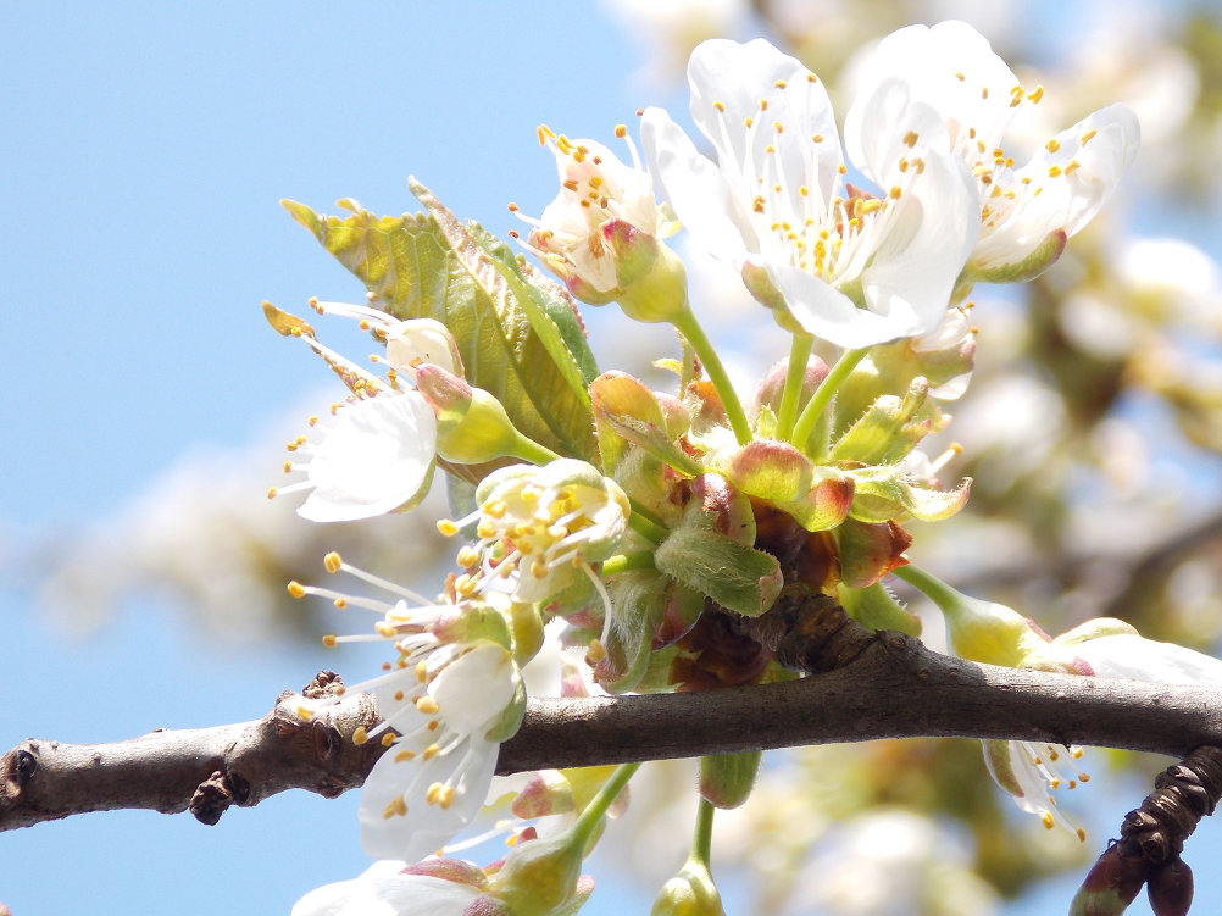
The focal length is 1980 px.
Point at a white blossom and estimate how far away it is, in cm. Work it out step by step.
Location: (809, 196)
Endpoints: (690, 101), (949, 290)
Apparent span = sqrt((949 - 690)**2 + (290 - 101)**2) = 321 px
True span ~ 2.1 cm
Depth = focal length * true span / apparent span = 1980 * 2.1 / 321 = 13.0 cm
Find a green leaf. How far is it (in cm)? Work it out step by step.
Location: (472, 315)
Endpoints: (288, 200), (595, 448)
Apparent span = sqrt((595 - 288)**2 + (448 - 200)**2) = 395 px
True span ~ 2.7 cm
Depth = focal length * true span / apparent span = 1980 * 2.7 / 395 = 13.5 cm
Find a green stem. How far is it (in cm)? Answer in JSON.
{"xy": [715, 373], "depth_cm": 13.3}
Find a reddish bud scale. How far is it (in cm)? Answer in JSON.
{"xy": [1103, 899], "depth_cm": 11.8}
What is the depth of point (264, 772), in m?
0.12
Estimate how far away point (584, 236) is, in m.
0.13
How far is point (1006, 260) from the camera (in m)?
0.13
